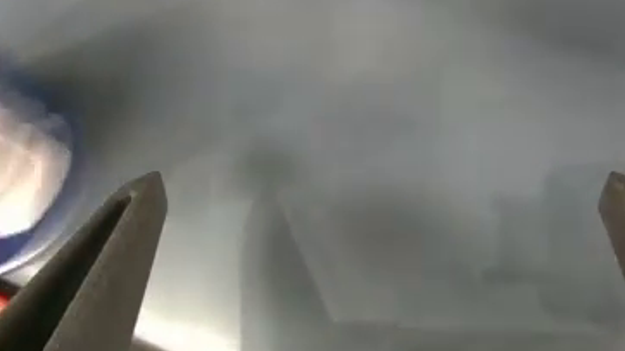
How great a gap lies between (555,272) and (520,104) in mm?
55

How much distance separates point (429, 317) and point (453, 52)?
0.088 m

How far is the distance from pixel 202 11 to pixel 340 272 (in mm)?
104

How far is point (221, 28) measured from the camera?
20.0 cm

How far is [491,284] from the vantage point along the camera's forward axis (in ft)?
0.529

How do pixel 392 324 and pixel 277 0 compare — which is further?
pixel 277 0

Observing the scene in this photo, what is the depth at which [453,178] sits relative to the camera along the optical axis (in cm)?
17.4

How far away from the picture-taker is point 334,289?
164 millimetres

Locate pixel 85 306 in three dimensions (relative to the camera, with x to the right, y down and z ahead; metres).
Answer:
(-0.033, 0.019, 0.083)

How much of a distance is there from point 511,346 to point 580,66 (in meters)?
0.095

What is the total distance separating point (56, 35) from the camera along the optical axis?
20.4 cm

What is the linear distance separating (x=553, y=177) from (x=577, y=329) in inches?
1.82

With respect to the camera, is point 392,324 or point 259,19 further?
point 259,19

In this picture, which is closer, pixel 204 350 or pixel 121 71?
pixel 204 350

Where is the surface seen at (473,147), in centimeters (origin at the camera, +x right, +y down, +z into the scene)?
(5.1, -0.8, 17.8)

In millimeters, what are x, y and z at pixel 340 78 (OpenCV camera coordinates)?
(10, -32, 190)

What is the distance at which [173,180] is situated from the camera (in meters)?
0.180

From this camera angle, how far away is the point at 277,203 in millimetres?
175

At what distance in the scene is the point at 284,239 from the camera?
170mm

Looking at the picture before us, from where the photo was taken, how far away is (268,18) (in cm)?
20.1

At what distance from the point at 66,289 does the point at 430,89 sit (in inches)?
5.21
